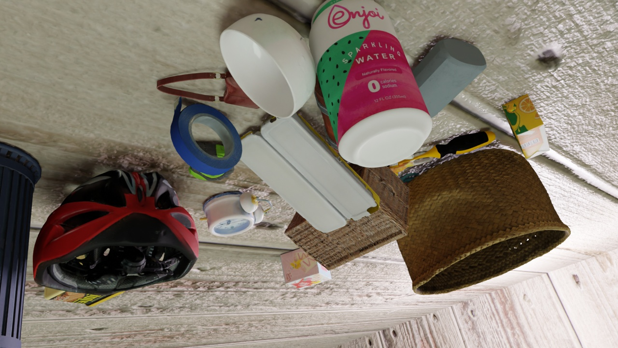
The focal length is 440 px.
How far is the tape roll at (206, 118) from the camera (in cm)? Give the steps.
Edges: (201, 103), (201, 175)
Physical size parallel to the image plane ≈ 8.8 cm
Size in pixels = 175 - 103 = 72 px
Depth = focal length * physical size / size in pixels = 440 * 8.8 / 72 = 53.8 cm
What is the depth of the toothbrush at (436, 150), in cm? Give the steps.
Edges: (389, 166), (495, 135)
Physical size parallel to the image plane ≈ 18.9 cm
Size in pixels = sqrt((495 - 389)^2 + (166 - 135)^2) = 110 px
Depth = focal length * physical size / size in pixels = 440 * 18.9 / 110 = 75.6 cm
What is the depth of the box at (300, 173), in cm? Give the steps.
Edges: (260, 126), (360, 219)
Physical size parallel to the image plane ≈ 19.6 cm
Size in pixels = sqrt((360 - 260)^2 + (219 - 126)^2) = 137 px
Depth = focal length * physical size / size in pixels = 440 * 19.6 / 137 = 62.9 cm
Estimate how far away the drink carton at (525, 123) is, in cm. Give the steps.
Edges: (513, 99), (541, 154)
Physical size parallel to the image plane ≈ 10.1 cm
Size in pixels = sqrt((541 - 513)^2 + (154 - 99)^2) = 62 px
Depth = focal length * physical size / size in pixels = 440 * 10.1 / 62 = 71.7 cm
